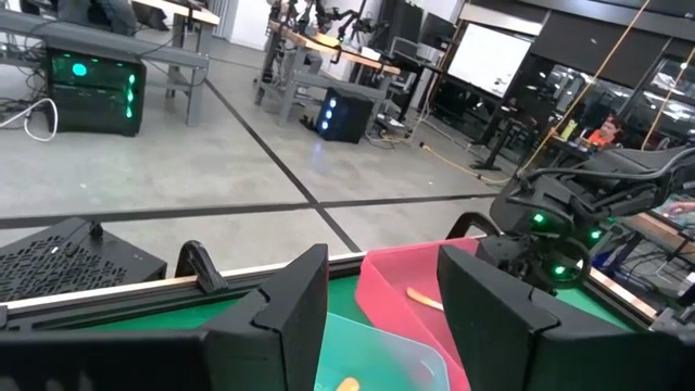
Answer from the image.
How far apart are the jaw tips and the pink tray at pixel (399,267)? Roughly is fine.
40 centimeters.
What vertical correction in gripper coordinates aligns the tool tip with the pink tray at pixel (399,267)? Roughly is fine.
20 centimeters down.
